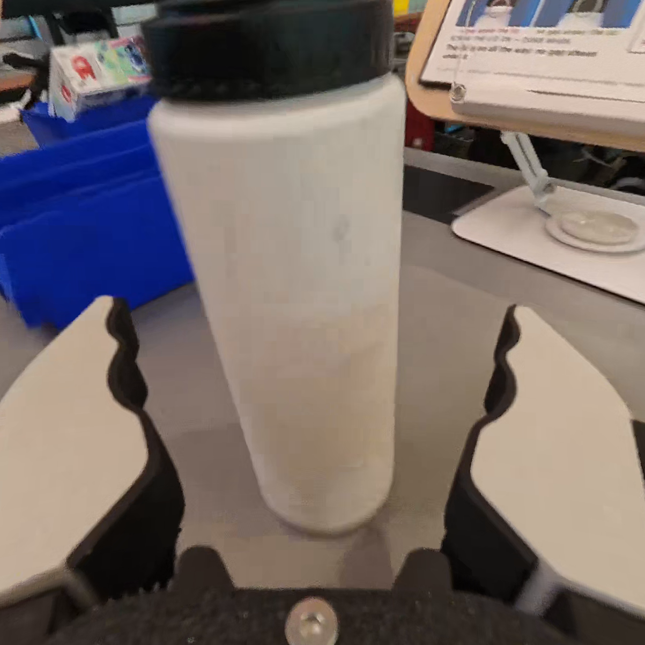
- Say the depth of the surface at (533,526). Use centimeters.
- 6.4 cm
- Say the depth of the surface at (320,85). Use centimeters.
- 9.7 cm
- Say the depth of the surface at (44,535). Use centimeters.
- 6.1 cm
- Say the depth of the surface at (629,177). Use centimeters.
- 187.7 cm
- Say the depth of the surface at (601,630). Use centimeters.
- 5.3 cm
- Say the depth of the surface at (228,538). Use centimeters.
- 20.9 cm
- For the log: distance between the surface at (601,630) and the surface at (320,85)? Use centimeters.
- 10.7 cm
